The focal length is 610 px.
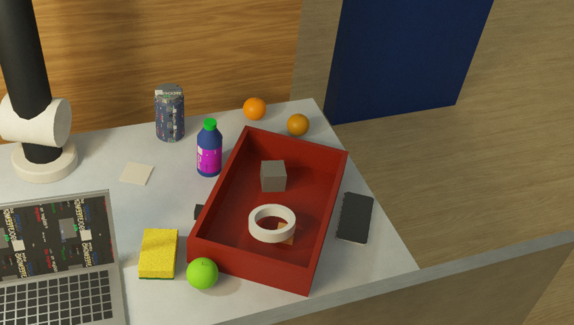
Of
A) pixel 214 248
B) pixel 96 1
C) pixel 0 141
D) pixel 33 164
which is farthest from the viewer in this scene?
pixel 0 141

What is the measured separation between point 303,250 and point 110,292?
1.331ft

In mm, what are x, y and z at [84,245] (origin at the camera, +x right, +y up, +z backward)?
(-390, -160, -1165)

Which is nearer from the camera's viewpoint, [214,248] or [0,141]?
[214,248]

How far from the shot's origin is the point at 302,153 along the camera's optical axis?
1472 mm

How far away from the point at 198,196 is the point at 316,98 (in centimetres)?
141.0

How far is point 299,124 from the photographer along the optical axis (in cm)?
154.4

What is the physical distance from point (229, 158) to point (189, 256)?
10.14 inches

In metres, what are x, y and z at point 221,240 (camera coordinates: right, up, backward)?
(-0.141, -0.168, -1.303)

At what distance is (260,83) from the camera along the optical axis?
1838mm

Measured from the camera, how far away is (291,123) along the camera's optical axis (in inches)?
61.01

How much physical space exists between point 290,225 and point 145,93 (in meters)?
0.68

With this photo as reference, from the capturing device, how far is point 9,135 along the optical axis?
1298 mm

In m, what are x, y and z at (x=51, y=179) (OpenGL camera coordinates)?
(-0.533, -0.039, -1.369)

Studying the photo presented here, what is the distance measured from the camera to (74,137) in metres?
1.49

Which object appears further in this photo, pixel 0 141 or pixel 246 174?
pixel 0 141

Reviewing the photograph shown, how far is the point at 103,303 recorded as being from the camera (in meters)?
1.15

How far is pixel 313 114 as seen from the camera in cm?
165.7

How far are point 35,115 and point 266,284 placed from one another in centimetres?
60.0

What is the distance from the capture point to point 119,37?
156.5 cm

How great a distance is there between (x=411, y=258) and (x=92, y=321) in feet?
2.20

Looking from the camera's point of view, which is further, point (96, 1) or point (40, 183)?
point (96, 1)

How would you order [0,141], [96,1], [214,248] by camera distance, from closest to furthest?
[214,248], [96,1], [0,141]
